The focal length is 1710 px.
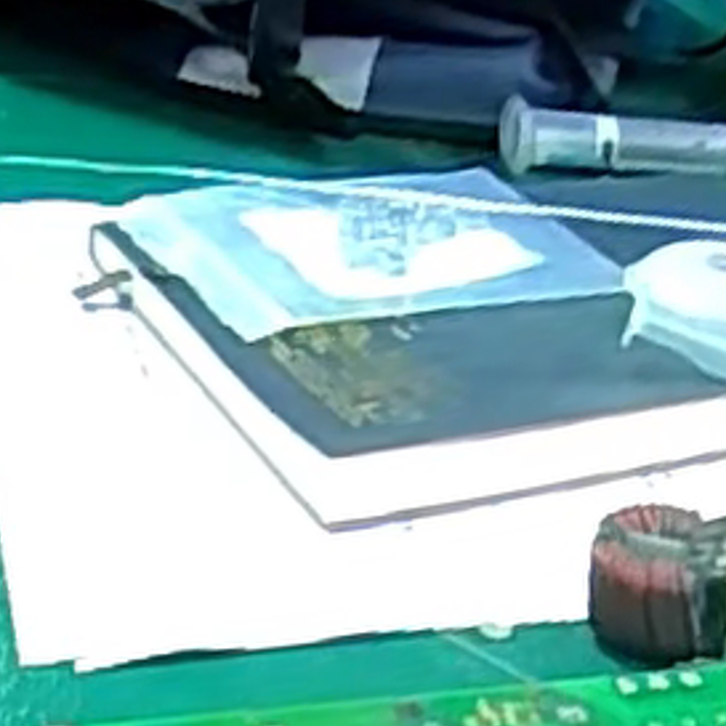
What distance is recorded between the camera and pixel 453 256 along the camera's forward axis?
1.508 feet

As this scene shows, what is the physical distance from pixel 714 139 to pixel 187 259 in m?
0.236

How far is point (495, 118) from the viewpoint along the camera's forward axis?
0.592 meters

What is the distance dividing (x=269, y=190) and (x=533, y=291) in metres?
0.084

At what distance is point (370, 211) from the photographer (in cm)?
47.3

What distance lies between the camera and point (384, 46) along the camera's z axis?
0.600 m

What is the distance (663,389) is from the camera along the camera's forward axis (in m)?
0.399

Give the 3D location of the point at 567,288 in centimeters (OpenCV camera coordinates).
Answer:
(5.4, -2.0, 45.0)

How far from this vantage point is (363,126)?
59.1cm

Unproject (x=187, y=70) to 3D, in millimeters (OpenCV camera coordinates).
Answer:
(-61, -102, 608)

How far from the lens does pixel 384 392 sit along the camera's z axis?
389 mm

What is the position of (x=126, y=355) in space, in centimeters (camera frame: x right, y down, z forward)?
(-6.1, -0.2, 44.3)

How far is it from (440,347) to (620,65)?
0.309m

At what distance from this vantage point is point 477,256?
458mm

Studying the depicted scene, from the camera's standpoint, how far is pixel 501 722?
0.245m

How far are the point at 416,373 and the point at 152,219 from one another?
0.092 metres

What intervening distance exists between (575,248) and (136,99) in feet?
0.669
